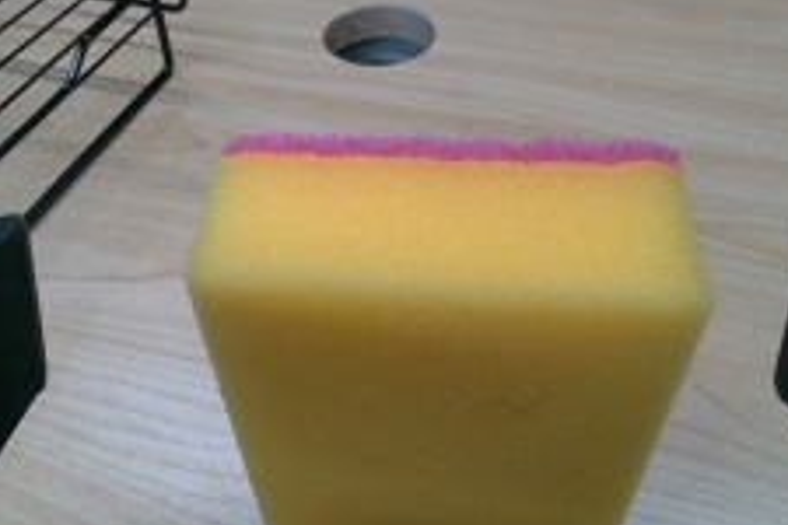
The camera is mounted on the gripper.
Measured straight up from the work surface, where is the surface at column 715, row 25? 0.0 inches
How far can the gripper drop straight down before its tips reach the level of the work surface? 4.0 inches
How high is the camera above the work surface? 7.3 inches
